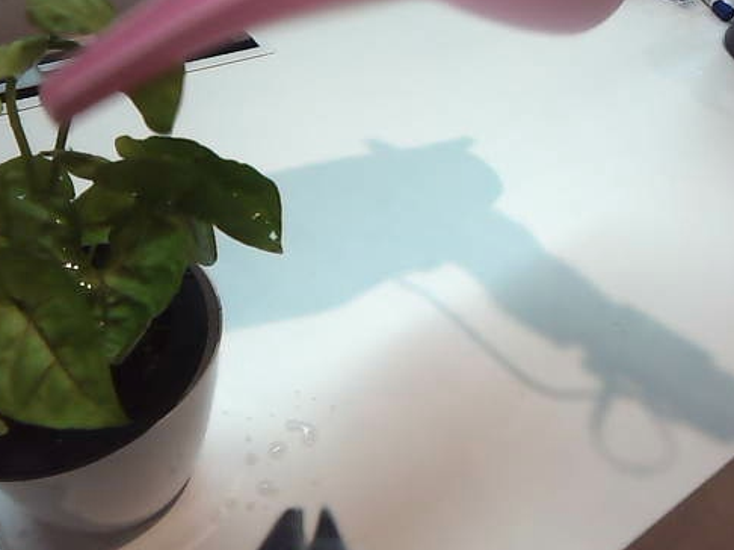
Of the spot at [49, 168] and the spot at [494, 203], which sits deeper in the scene?
=> The spot at [494, 203].
Of the spot at [453, 248] and the spot at [65, 349], which sits deeper in the scene?
=> The spot at [453, 248].
Of the spot at [367, 531] and the spot at [638, 402], which sits deeper in the scene?
=> The spot at [638, 402].
